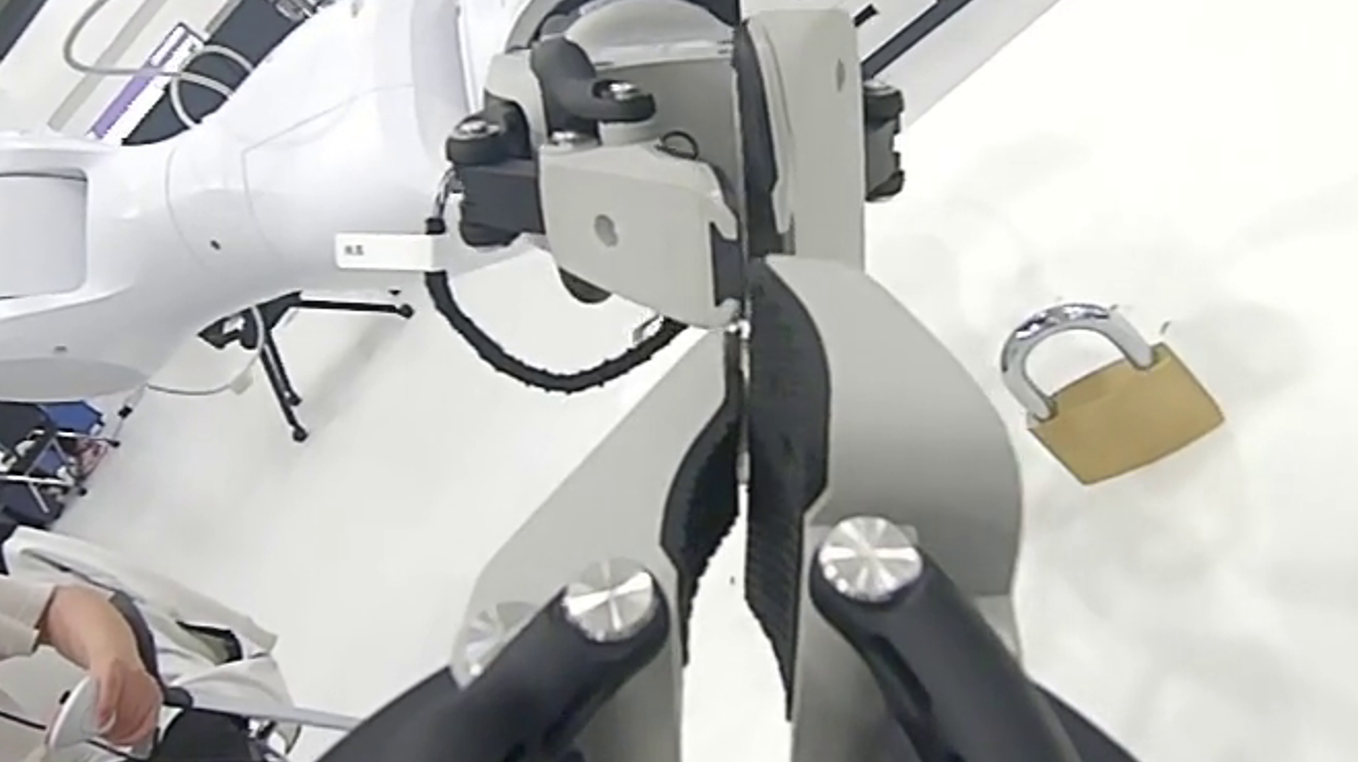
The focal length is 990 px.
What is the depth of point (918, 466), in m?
0.096
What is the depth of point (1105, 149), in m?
0.384
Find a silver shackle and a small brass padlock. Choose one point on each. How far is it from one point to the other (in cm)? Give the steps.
Silver shackle: pixel (1056, 322), depth ≈ 27.5 cm
Small brass padlock: pixel (1146, 404), depth ≈ 27.7 cm
Offset across the image ≈ 3.5 cm
Depth offset = 27.7 − 27.5 = 0.2 cm
Straight-line distance = √(offset across the image² + depth offset²) = √(3.5² + 0.2²) = 3.5 cm
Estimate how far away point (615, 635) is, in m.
0.084
